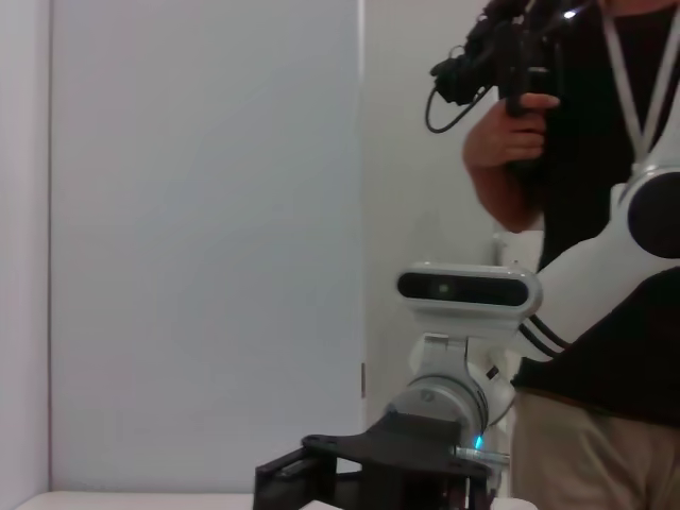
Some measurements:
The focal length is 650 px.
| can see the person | yes |
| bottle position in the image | no bottle in this image |
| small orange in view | no |
